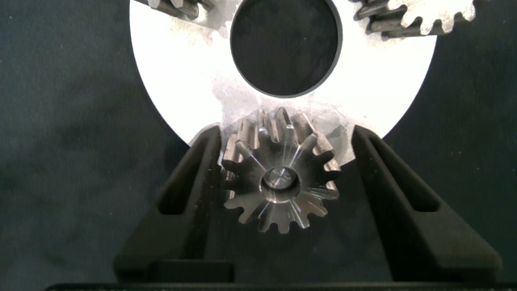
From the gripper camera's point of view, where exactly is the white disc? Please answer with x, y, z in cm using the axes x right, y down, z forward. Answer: [-2.7, -2.3, 12.4]
